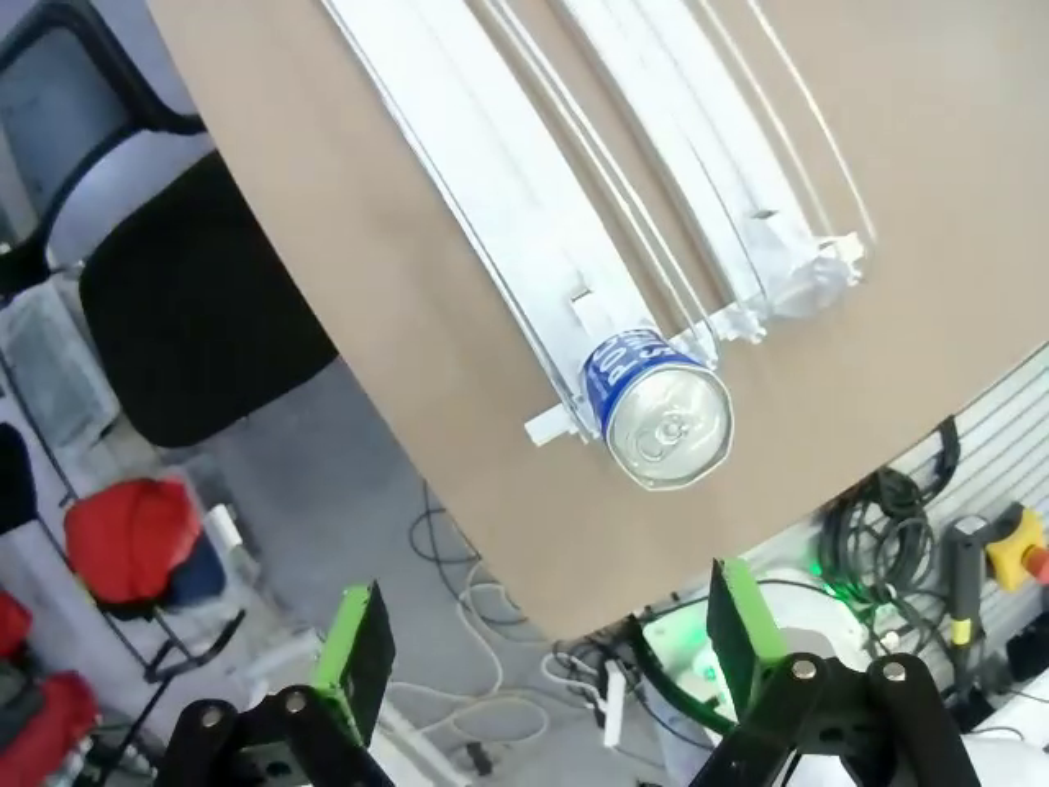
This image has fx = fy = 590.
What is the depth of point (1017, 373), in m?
0.517
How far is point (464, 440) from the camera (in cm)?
37.1
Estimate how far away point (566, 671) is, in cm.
152.5
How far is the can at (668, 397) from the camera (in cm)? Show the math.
Real span: about 4.7 cm
Edge pixels: (607, 443), (707, 368)
Span in the image = sqrt((707 - 607)^2 + (443 - 368)^2) = 125 px
Distance = focal length * real span / span in the image = 590 * 4.7 / 125 = 22.2 cm
